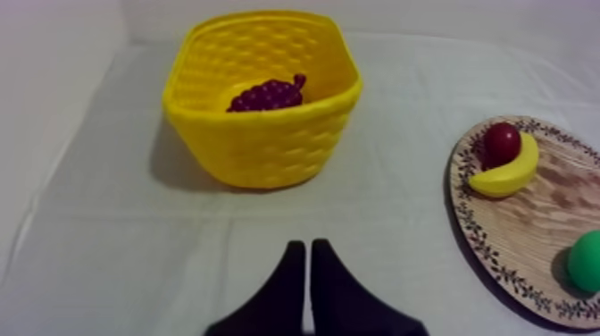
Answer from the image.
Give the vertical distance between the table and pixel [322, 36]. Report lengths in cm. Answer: roughly 8.5 cm
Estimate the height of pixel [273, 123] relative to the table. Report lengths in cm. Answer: roughly 10.7 cm
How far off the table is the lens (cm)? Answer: roughly 29.5 cm
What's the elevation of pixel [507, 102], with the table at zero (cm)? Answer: roughly 0.0 cm
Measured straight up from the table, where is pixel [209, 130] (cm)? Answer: roughly 10.0 cm
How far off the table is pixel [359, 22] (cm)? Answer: roughly 1.9 cm
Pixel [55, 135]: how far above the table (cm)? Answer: roughly 2.1 cm
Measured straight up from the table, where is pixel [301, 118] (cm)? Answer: roughly 10.6 cm
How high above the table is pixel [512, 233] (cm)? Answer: roughly 0.0 cm
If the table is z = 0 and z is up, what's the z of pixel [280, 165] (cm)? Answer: roughly 4.6 cm
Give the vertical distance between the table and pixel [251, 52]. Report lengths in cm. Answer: roughly 5.2 cm
